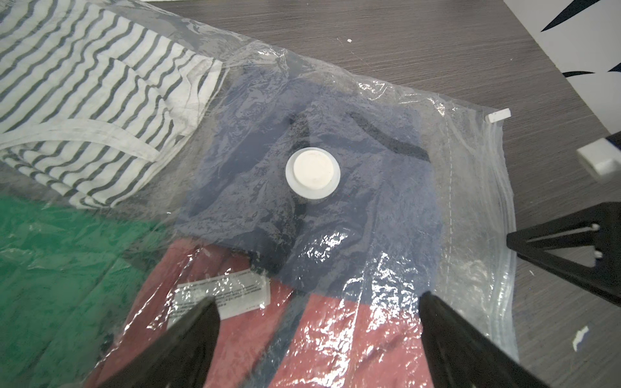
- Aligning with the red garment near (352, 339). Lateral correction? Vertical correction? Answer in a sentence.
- The offset is 32 millimeters right and 102 millimeters down.
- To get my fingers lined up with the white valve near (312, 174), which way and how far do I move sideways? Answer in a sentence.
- That's 2 millimeters left.
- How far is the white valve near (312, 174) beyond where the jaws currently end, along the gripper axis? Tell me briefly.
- Approximately 129 millimeters.
